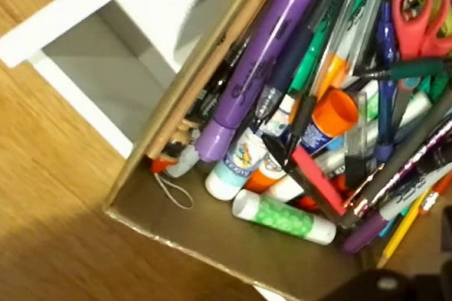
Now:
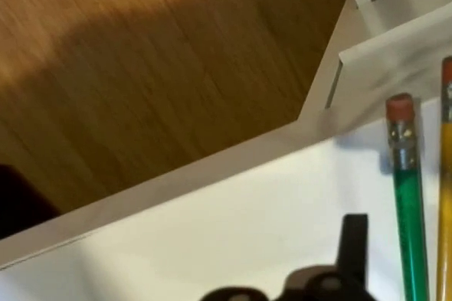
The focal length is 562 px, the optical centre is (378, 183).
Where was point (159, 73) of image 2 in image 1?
[91, 264]
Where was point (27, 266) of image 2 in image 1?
out of view
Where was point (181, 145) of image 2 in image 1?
out of view
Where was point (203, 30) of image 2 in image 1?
hidden
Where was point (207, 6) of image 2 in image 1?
hidden
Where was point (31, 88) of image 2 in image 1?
out of view
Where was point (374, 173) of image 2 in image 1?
out of view
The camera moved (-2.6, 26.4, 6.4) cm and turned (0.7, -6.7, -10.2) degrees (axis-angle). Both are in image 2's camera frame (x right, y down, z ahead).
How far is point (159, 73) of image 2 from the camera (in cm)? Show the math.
Match in image 1: (91, 264)
Lens distortion: small
Corrected for the turn = (91, 264) rotated by (-0.7, 6.7, 10.2) degrees = (159, 223)
Shift in y = 223 − 73 = 150 px
Pixels from centre = 223 − 183 = 40 px
Depth = (focal length × move down − pixels from centre × move ahead) / shift = (562 × 26.4 − 40 × 6.4) / 150 = (14836.8 − 256) / 150 = 14580.8 / 150 = 97.2 cm
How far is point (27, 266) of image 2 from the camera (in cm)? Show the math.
Match in image 1: out of view, so can't triangulate
Depth by eye ≈ 24.1 cm
